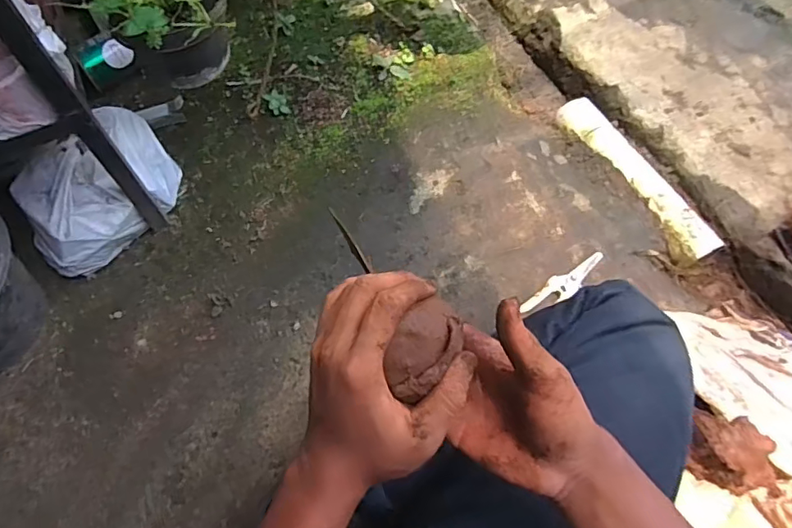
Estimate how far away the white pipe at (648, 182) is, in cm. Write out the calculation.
Edges: (567, 101), (706, 258)
Physical span ≈ 40.5 cm
Span in the image = √((706 - 567)² + (258 - 101)²) = 210 px
Focal length ≈ 520 px
Depth = focal length · physical span / span in the image = 520 · 40.5 / 210 = 100.3 cm
